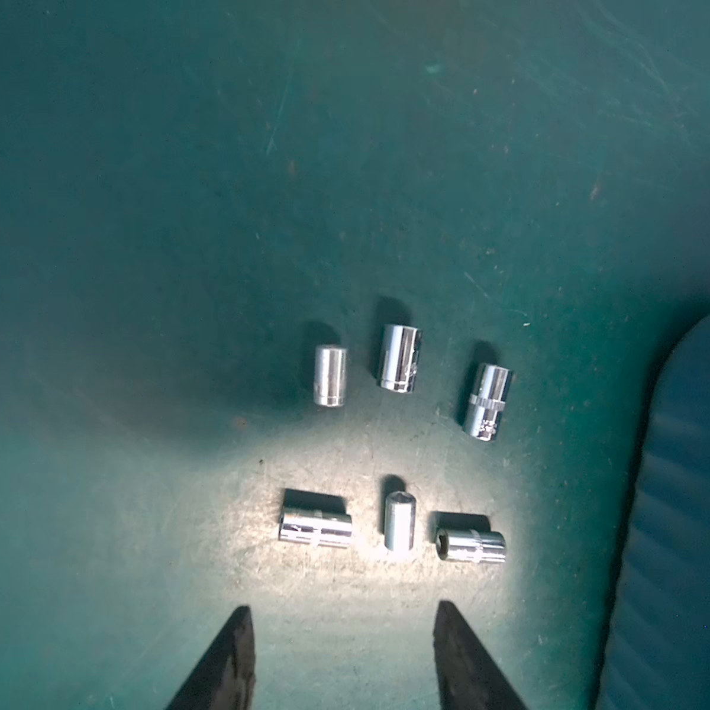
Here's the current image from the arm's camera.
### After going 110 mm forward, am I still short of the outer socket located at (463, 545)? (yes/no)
No

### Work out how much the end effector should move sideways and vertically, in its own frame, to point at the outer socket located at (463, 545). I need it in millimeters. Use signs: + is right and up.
45, -37

